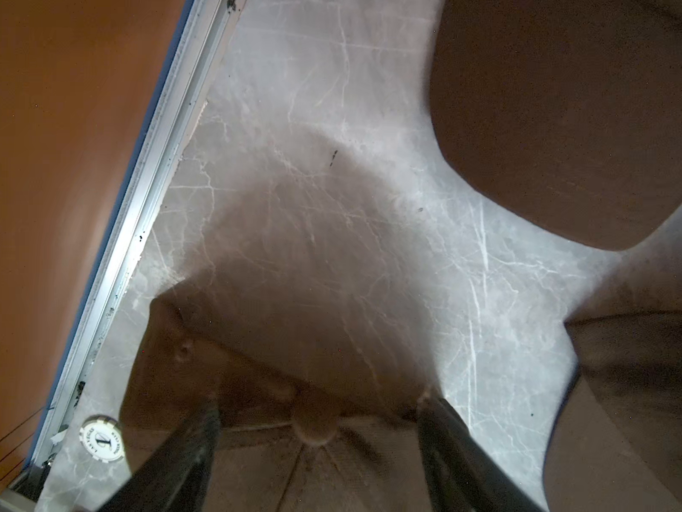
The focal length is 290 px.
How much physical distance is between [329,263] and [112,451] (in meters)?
0.226

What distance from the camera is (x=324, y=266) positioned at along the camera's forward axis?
179mm

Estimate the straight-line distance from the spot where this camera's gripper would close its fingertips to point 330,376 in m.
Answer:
0.107

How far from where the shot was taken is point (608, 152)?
0.131 metres

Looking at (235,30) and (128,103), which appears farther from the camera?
(128,103)

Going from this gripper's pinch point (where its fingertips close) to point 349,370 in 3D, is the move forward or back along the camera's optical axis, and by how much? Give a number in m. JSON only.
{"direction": "forward", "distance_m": 0.102}

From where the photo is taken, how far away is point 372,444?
100 mm

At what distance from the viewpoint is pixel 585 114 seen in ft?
0.414

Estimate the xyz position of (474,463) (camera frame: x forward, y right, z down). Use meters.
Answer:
(0.071, 0.031, 0.046)

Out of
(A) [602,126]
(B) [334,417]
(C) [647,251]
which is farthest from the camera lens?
(C) [647,251]

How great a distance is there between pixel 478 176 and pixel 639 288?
13.2 cm

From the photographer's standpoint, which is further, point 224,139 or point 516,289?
point 516,289

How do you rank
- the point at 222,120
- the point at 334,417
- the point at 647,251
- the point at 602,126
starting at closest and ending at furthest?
the point at 334,417
the point at 602,126
the point at 222,120
the point at 647,251

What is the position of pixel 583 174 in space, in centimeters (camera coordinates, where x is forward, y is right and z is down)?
(13.2, 10.5, -3.3)

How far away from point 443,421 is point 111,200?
24.1 cm

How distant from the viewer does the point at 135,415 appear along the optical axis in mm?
105

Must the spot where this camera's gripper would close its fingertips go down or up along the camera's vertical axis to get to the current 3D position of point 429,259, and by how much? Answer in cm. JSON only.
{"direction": "up", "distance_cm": 4.7}

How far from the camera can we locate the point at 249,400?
0.317 feet

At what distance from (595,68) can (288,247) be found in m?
0.159

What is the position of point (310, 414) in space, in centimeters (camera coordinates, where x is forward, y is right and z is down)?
(9.4, -1.0, 4.8)

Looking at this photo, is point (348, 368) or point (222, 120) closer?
point (222, 120)

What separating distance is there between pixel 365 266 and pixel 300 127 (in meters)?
0.085

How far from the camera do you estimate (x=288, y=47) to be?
0.484ft

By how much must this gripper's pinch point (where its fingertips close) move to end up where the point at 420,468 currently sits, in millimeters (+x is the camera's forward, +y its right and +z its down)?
(12, 36, 23)

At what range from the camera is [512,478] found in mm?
221

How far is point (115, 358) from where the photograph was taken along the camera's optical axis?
19.6 cm

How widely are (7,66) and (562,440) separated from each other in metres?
0.350
